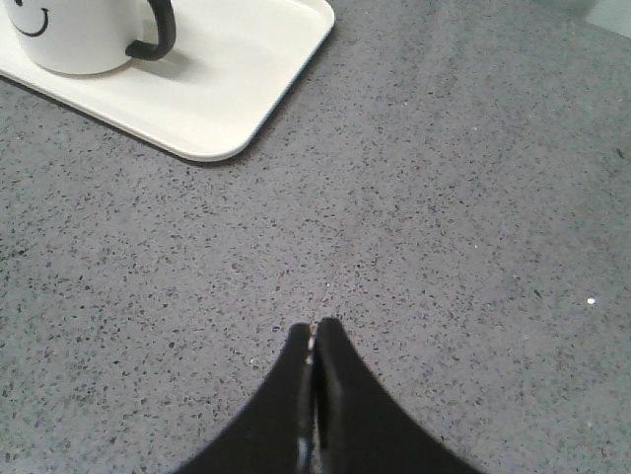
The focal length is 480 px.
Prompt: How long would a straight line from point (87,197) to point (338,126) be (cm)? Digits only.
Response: 18.2

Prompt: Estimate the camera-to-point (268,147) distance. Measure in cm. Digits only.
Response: 34.7

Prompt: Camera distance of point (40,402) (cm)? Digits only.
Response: 23.4

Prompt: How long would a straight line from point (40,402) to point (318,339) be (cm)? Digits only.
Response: 19.5

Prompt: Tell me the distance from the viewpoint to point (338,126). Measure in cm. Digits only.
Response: 36.9

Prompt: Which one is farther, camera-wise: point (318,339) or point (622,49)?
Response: point (622,49)

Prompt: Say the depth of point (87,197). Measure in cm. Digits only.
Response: 30.1

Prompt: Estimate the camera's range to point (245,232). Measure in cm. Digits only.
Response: 30.4

